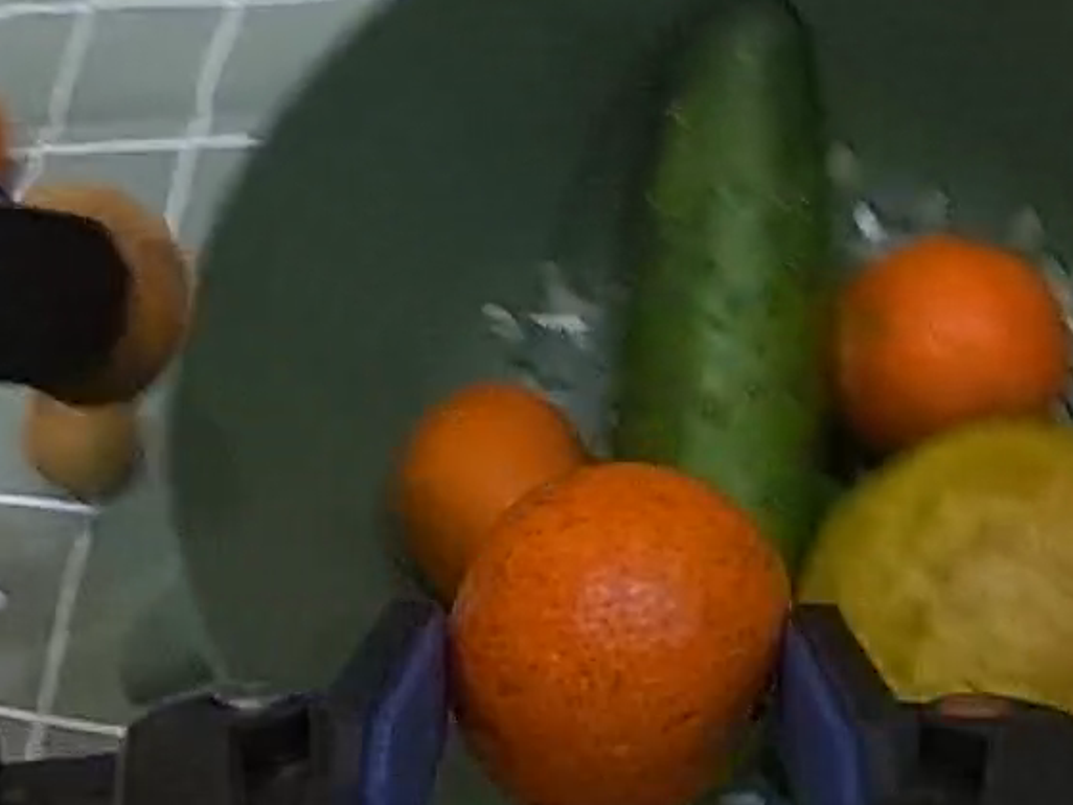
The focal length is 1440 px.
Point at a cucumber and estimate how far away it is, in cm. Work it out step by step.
Location: (729, 290)
Edge pixels: (633, 277), (828, 282)
Size in the image = sqrt((828 - 633)^2 + (282 - 277)^2) = 195 px
Physical size: about 3.4 cm
Distance = focal length * physical size / size in the image = 1440 * 3.4 / 195 = 25.1 cm
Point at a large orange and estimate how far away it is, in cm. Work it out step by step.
Location: (621, 618)
Edge pixels: (466, 582), (756, 703)
Size in the image = sqrt((756 - 466)^2 + (703 - 582)^2) = 314 px
Physical size: about 3.1 cm
Distance = focal length * physical size / size in the image = 1440 * 3.1 / 314 = 14.2 cm
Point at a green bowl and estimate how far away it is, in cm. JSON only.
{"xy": [1026, 56], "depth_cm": 26.1}
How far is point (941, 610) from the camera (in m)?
0.199
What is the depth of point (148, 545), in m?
0.295
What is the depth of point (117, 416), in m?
0.294
